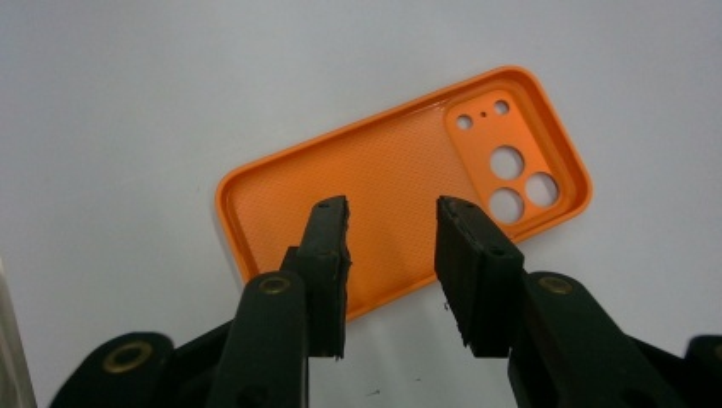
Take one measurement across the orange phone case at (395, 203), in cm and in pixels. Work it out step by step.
Actual span ≈ 15.7 cm
Edges: (239, 264), (566, 137)
Span in pixels = √((566 − 239)² + (264 − 137)²) = 351 px
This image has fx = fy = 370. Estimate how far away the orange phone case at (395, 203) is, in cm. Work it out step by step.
Depth = focal length × actual span ÷ span in pixels = 370 × 15.7 ÷ 351 = 16.5 cm
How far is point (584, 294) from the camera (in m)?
0.07
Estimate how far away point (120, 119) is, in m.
0.16
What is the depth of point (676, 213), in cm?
18.3
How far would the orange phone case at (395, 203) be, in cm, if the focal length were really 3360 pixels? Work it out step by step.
Depth = focal length × actual span ÷ span in pixels = 3360 × 15.7 ÷ 351 = 150.3 cm
